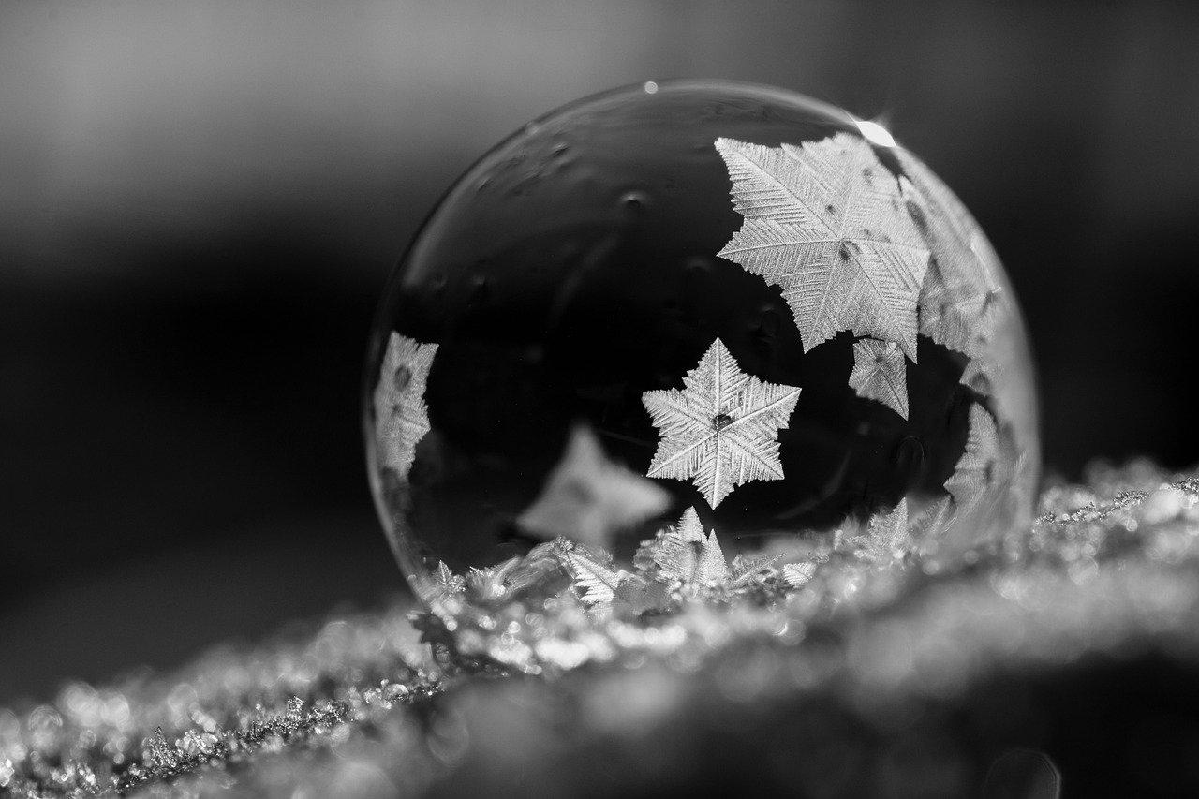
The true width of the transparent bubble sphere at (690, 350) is 4.0 centimeters.
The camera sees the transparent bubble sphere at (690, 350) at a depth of 10.4 centimeters.
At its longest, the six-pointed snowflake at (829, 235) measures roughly 1.8 centimeters.
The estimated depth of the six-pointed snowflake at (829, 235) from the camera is 10.7 centimeters.
